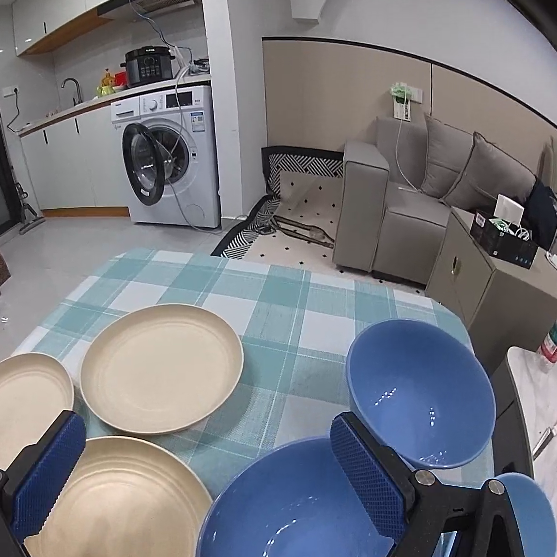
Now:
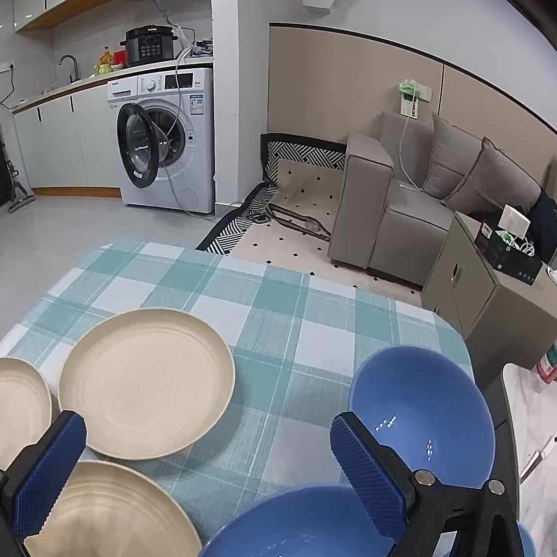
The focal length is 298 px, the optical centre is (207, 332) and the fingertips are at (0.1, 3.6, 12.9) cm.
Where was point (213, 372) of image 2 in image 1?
[224, 357]
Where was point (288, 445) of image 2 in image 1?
[296, 419]
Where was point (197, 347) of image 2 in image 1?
[208, 336]
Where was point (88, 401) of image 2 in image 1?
[108, 388]
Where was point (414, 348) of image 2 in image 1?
[408, 320]
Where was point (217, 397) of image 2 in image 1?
[227, 379]
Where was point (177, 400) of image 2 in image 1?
[190, 383]
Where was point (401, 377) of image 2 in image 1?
[397, 348]
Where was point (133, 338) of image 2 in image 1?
[148, 332]
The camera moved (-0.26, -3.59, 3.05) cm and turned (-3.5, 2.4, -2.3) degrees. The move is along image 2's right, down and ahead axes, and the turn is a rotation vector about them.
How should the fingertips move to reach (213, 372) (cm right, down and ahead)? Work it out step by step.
In image 1: (224, 357)
Lens distortion: small
Without the rotation = (224, 357) rotated by (3.5, -2.4, 2.3) degrees = (211, 339)
Disparity in y = 339 - 372 = -33 px
Pixels from centre = 339 - 332 = 7 px
Depth = (focal length × move down - pixels from centre × move ahead) / disparity = (298 × (-3.59) - 7 × 3.05) / (-33) = (-1069.82 - 21.35) / (-33) = -1091.17 / (-33) = 33.1 cm
Right of the camera = (x - centre x) × depth / focal length = (213 - 207) × 33.1 / 298 = 0.7 cm
Down from the camera = (y - centre y) × depth / focal length = (372 - 332) × 33.1 / 298 = 4.4 cm
From the fingertips = (right, down, depth) - fingertips = (0.7, 4.4, 33.1) - (0.1, 3.6, 12.9) = (0.6, 0.8, 20.2) cm
Would closing now pinch that exact spot? no
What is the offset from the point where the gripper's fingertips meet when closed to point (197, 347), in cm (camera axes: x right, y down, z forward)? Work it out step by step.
In image 1: (208, 336)
Lens distortion: small
Without the rotation = (208, 336) rotated by (3.5, -2.4, 2.3) degrees = (196, 318)
Disparity in y = 318 - 347 = -29 px
Pixels from centre = 318 - 332 = -14 px
Depth = (focal length × move down - pixels from centre × move ahead) / disparity = (298 × (-3.59) - (-14) × 3.05) / (-29) = (-1069.82 - (-42.7)) / (-29) = -1027.12 / (-29) = 35.4 cm
Right of the camera = (x - centre x) × depth / focal length = (197 - 207) × 35.4 / 298 = -1.2 cm
Down from the camera = (y - centre y) × depth / focal length = (347 - 332) × 35.4 / 298 = 1.8 cm
From the fingertips = (right, down, depth) - fingertips = (-1.2, 1.8, 35.4) - (0.1, 3.6, 12.9) = (-1.3, -1.8, 22.5) cm
Would closing now pinch that exact spot? no
